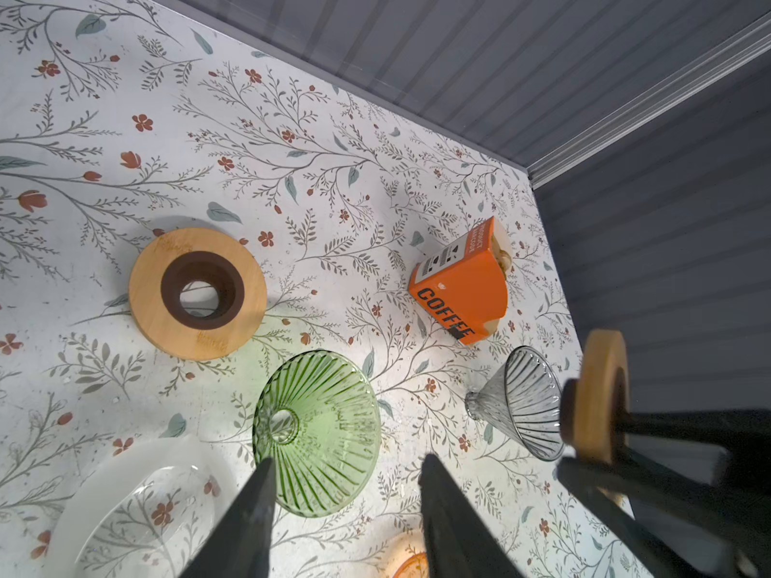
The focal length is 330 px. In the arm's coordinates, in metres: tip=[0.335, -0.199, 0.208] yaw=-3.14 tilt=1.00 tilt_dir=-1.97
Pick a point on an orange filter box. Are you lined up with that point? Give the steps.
Orange filter box: pixel (458, 283)
Where the gripper would land if it went straight down: (210, 458)
Gap right in the image ≈ 0.225 m
Gap up in the image ≈ 0.163 m
Image right, in the arm's axes = (cos(yaw), sin(yaw)) = (cos(-3.14), sin(-3.14)) = (-1.000, -0.002)
Image up, in the arm's axes = (-sin(yaw), cos(yaw)) = (0.002, -1.000)
Move = gap right × image right + gap up × image up = 0.225 × (-1.000, -0.002) + 0.163 × (0.002, -1.000) = (-0.225, -0.163) m
Goal = tip + move = (0.335, -0.199) + (-0.225, -0.163) = (0.110, -0.362) m
Length of the move = √((-0.225)² + (-0.163)²) = 0.278 m
Lined up (within 0.02 m)? 0.278 ≥ 0.02, so no
